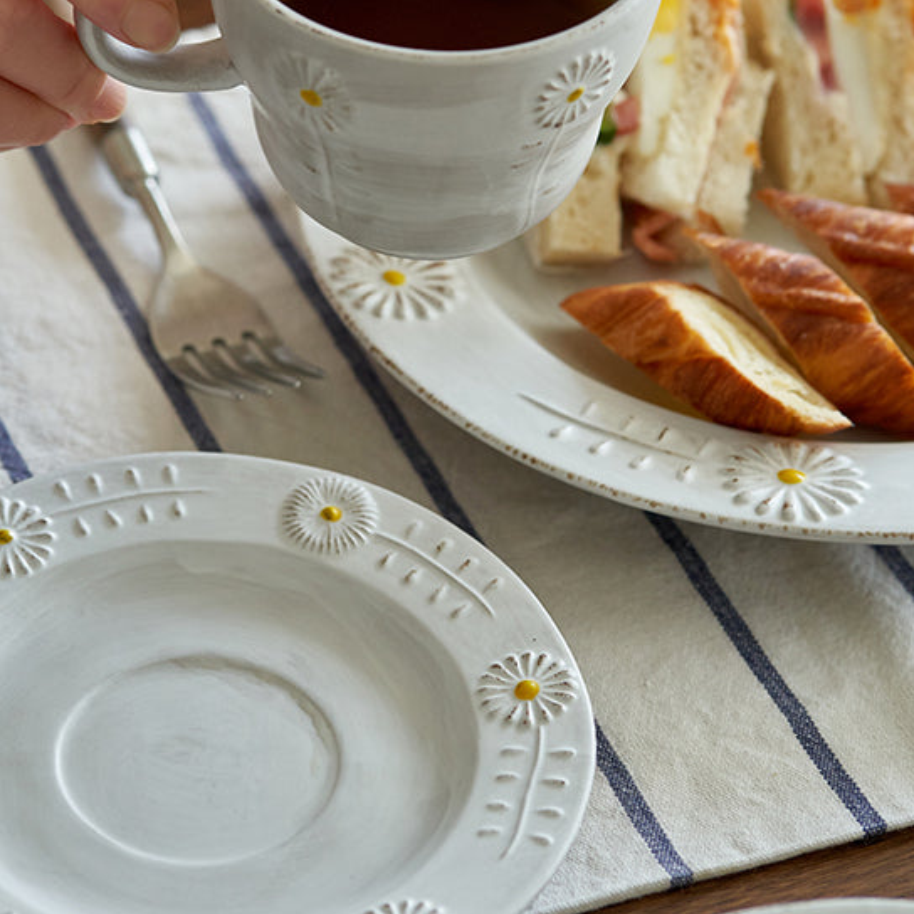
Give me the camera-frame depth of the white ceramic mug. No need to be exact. 0.41 m
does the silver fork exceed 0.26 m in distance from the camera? Yep
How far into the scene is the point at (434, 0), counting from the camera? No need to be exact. 0.45 m
